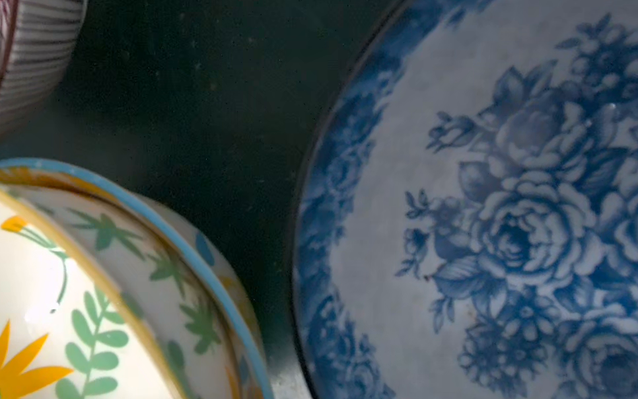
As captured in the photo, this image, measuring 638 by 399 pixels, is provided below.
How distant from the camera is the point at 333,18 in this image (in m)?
0.13

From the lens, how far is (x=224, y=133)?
5.57 inches

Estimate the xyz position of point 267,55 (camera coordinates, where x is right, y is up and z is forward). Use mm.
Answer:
(-16, 40, 135)

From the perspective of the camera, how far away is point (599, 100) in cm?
11.6

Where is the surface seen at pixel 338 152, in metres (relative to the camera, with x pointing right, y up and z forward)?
(0.003, 0.008, 0.090)

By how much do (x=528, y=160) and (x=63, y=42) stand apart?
116 mm

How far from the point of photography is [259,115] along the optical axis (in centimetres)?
13.9

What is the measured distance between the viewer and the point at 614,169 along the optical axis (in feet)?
0.40

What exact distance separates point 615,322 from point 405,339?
5.0 cm

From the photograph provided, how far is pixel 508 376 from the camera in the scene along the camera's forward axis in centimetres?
12.3

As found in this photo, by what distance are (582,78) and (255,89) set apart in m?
0.08

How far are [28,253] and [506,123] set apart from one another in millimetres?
133

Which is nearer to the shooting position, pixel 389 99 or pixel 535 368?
pixel 389 99

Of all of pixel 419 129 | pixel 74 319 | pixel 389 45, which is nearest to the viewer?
pixel 389 45

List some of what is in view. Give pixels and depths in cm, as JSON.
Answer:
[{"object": "yellow-flowered bowl", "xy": [5, 360], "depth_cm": 12.3}, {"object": "blue-and-white flowered bowl", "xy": [596, 250], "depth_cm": 12.4}]

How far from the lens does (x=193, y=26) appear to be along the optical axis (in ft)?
0.45

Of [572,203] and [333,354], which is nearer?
[333,354]

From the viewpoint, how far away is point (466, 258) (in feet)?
0.41
